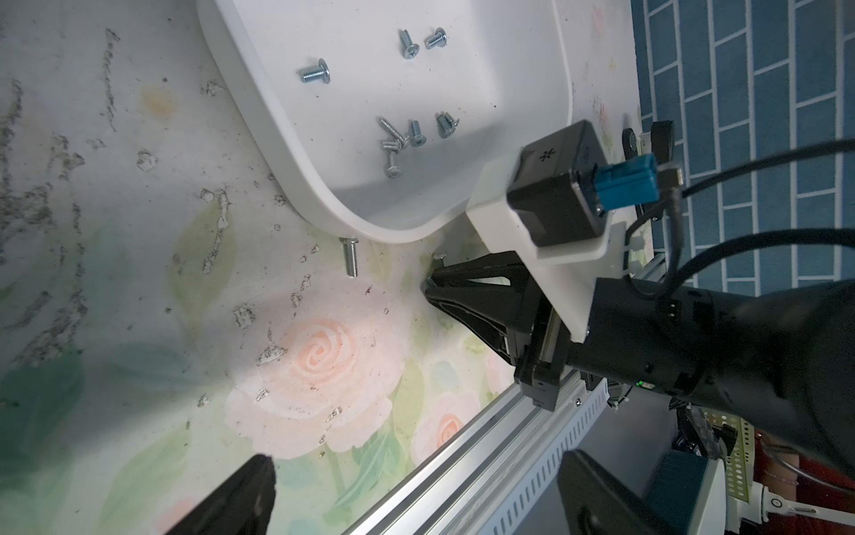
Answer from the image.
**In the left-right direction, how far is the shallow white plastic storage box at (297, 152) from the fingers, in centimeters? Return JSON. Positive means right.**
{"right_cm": -4.6}

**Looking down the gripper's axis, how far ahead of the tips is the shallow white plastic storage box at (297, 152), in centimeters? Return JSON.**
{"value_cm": 6.0}

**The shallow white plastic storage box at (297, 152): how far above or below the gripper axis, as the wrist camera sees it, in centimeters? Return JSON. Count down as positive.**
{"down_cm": -7.9}

